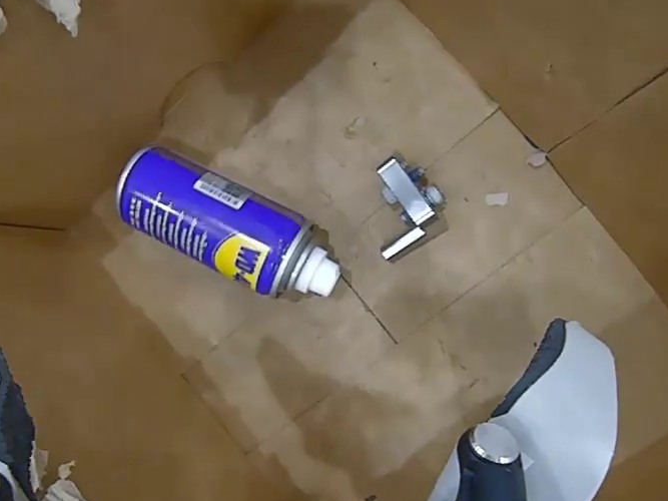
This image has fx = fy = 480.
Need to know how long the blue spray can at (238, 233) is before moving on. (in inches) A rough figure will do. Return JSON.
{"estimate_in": 5}
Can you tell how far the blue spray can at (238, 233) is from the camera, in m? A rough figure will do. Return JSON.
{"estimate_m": 0.23}
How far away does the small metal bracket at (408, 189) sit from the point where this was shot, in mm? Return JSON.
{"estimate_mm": 230}
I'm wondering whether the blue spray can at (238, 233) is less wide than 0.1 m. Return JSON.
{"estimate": true}
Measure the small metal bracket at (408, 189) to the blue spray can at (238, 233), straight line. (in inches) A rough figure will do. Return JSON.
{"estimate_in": 3}
